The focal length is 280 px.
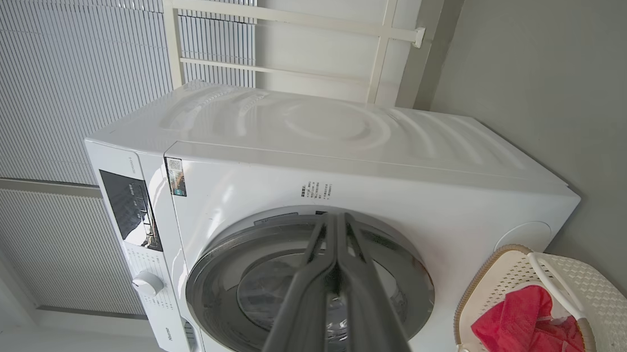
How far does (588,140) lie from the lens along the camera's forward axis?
437 millimetres

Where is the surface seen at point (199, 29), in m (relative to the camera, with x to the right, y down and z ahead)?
(-0.430, -0.554, 1.049)

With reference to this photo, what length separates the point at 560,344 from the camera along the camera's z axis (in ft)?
1.144

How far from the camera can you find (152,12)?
101.4cm

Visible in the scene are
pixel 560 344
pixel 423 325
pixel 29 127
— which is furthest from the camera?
pixel 29 127

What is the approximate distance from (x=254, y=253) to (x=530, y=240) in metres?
0.460

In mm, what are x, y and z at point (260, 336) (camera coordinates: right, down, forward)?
(-110, 333, 576)

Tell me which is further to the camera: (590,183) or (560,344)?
(590,183)

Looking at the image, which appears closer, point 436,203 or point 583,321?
point 583,321

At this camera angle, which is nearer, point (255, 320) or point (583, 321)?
point (583, 321)

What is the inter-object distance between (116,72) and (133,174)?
967 mm

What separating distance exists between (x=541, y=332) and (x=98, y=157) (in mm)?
684

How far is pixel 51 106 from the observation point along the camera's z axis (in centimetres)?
119.2

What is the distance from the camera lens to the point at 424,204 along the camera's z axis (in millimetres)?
418

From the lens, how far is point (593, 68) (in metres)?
0.433

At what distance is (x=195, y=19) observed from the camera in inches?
40.56

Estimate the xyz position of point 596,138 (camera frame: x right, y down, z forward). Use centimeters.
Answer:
(47.0, -6.3, 42.4)

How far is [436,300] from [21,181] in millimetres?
1889

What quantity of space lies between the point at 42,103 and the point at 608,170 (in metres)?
1.834

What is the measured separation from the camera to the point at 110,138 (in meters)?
0.420

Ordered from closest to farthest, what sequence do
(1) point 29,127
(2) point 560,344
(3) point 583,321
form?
(3) point 583,321 < (2) point 560,344 < (1) point 29,127

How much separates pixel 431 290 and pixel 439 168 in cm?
21.2

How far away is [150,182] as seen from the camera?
1.408ft
